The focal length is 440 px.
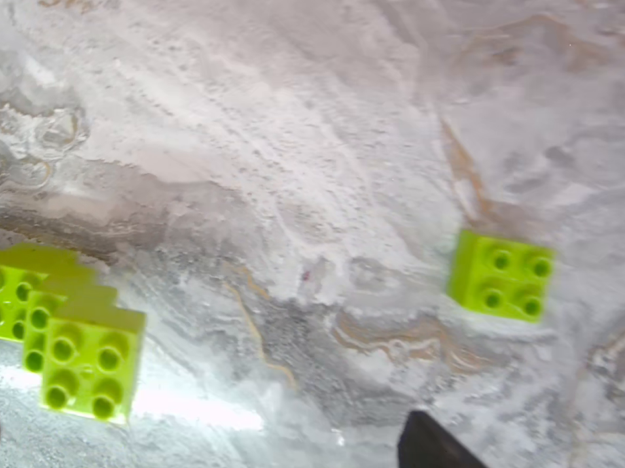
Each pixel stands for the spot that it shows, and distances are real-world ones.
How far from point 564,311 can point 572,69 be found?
0.107 m

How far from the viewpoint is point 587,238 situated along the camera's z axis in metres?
0.253

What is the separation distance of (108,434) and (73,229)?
0.106 m

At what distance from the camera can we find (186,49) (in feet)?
0.657

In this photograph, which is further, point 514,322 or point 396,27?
point 514,322

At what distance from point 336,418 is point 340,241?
86 millimetres

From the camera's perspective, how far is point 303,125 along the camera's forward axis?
21.8cm

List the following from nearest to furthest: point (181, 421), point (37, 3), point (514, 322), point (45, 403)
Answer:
point (45, 403)
point (37, 3)
point (181, 421)
point (514, 322)

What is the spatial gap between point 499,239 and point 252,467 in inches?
6.44

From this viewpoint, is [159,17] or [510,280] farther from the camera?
[510,280]

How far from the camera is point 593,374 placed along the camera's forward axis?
26.6 centimetres

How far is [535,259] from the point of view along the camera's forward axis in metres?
0.222

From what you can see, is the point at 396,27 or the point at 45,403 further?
the point at 396,27

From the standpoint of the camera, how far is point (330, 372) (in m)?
0.243

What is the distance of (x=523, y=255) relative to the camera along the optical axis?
0.226 m

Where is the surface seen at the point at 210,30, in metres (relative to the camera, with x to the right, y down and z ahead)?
(-0.049, -0.092, 0.201)

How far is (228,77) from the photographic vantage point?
207 mm

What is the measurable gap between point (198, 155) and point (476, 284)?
137 millimetres

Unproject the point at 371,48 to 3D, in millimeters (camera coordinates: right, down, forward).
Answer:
(26, -83, 218)

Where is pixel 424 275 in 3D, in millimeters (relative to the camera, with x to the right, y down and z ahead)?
(50, 17, 242)

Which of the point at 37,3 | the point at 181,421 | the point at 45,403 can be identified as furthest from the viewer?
the point at 181,421

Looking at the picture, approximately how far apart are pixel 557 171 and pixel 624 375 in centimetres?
9.9

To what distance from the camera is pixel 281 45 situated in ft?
0.686
